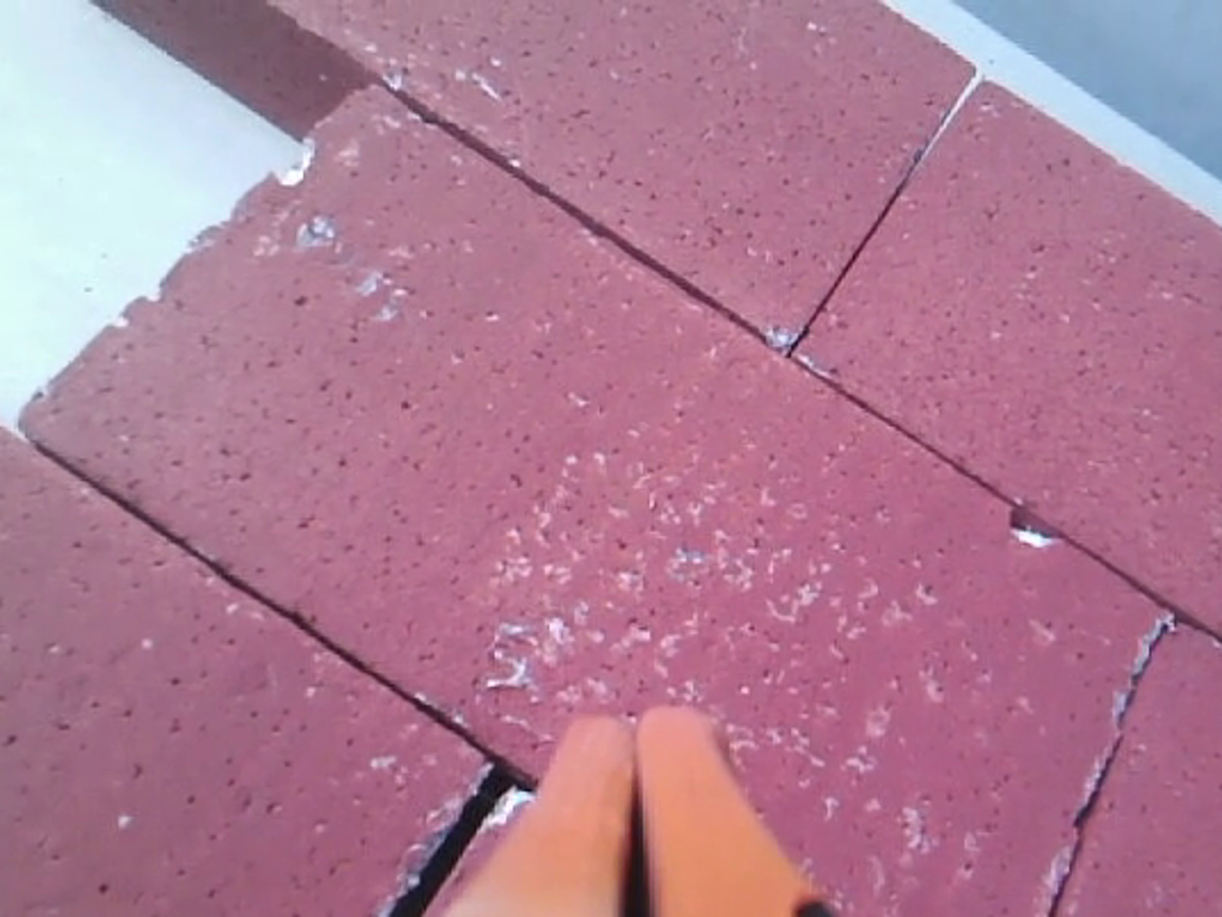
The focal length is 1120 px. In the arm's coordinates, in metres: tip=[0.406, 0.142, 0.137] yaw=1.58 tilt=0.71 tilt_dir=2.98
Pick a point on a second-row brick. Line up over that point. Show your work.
Second-row brick: at (607, 480)
Where the gripper would land: (551, 842)
Gap right in the picture ≈ 0.010 m
Gap up in the picture ≈ 0.079 m
Picture right, in the arm's axes = (cos(yaw), sin(yaw)) = (cos(1.58), sin(1.58)) = (-0.009, 1.000)
Picture up, in the arm's axes = (-sin(yaw), cos(yaw)) = (-1.000, -0.009)
Move = gap right × picture right + gap up × picture up = 0.010 × (-0.009, 1.000) + 0.079 × (-1.000, -0.009) = (-0.079, 0.009) m
New position = tip + move = (0.406, 0.142) + (-0.079, 0.009) = (0.327, 0.151) m
Length of the move = √((-0.079)² + 0.009²) = 0.080 m
Already lined up (within 0.02 m)? 0.080 ≥ 0.02, so no
